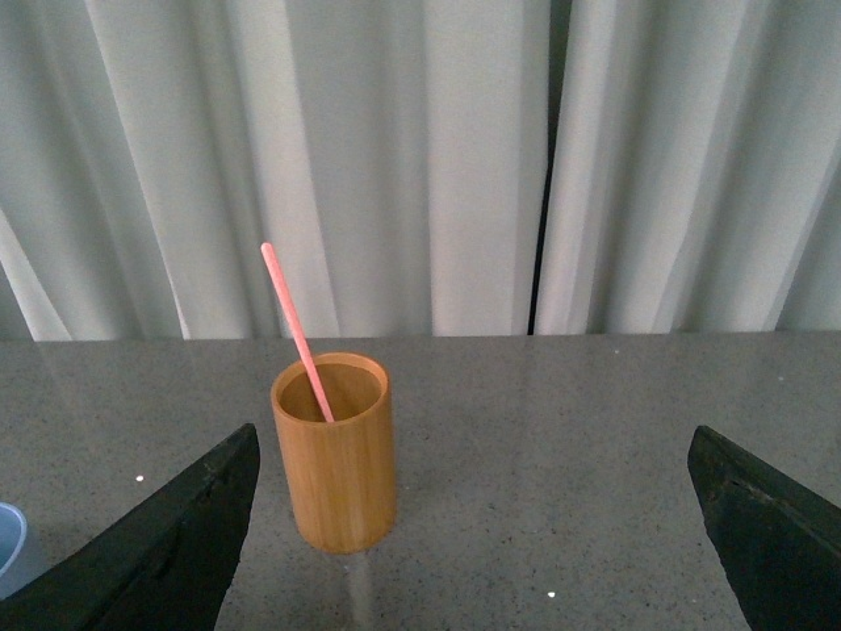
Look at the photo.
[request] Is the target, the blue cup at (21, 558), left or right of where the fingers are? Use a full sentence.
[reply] Measured against the claw, the blue cup at (21, 558) lies left.
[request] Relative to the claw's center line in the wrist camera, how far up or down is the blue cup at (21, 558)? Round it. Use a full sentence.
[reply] The vertical component of the blue cup at (21, 558)'s offset from the gripper axis, in the wrist image, is 18cm down.
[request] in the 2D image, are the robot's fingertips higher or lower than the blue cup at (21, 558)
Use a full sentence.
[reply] The robot's fingertips are higher in the 2D image.
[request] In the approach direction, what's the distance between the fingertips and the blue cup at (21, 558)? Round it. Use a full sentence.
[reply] The axial distance from the jaws to the blue cup at (21, 558) is 10cm.
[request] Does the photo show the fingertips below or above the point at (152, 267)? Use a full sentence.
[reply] In the photo, the fingertips are below the point at (152, 267).
